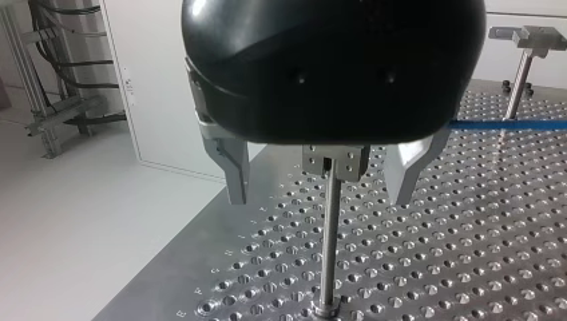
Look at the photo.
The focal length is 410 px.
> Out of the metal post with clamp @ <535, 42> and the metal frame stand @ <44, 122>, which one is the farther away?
The metal frame stand
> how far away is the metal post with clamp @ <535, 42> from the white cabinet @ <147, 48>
129.1 centimeters
